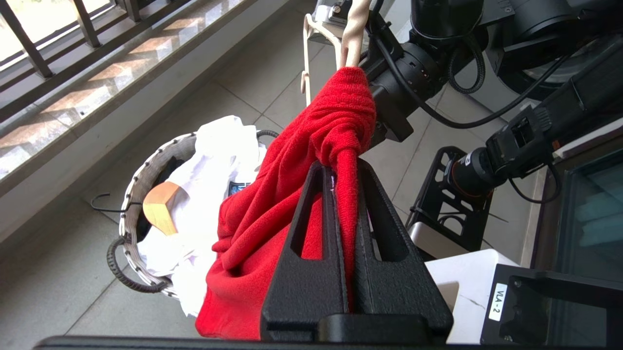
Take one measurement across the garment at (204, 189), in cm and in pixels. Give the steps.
Physical span ≈ 38.4 cm
Endpoints: (168, 276), (236, 117)
Apparent span = sqrt((236 - 168)^2 + (276 - 117)^2) = 173 px
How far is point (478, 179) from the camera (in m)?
0.619
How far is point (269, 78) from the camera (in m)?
1.316
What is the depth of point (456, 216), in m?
0.670
